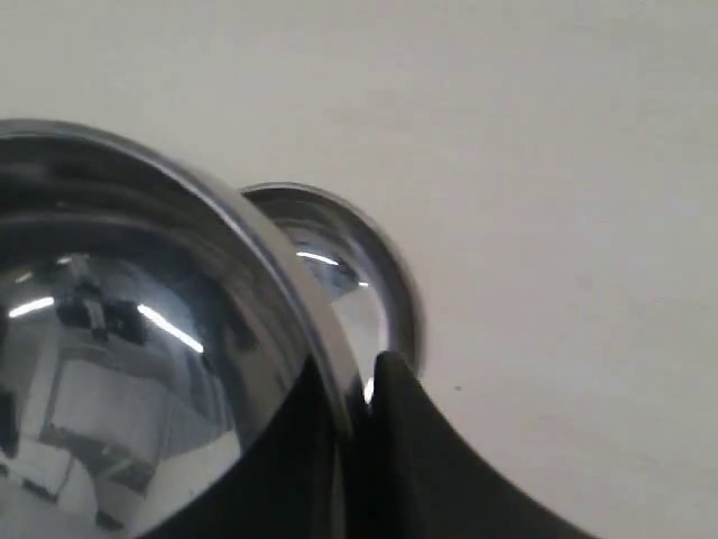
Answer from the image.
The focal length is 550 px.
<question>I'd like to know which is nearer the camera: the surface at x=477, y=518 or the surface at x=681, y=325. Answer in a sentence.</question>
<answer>The nearer one is the surface at x=477, y=518.</answer>
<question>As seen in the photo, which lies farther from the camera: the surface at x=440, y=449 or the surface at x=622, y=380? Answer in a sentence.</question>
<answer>The surface at x=622, y=380 is further.</answer>
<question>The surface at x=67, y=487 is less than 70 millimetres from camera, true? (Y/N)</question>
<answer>N</answer>
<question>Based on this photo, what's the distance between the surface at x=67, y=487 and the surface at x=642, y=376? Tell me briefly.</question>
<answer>235 millimetres or so.</answer>
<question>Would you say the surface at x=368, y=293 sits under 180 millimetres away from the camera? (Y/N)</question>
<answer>N</answer>
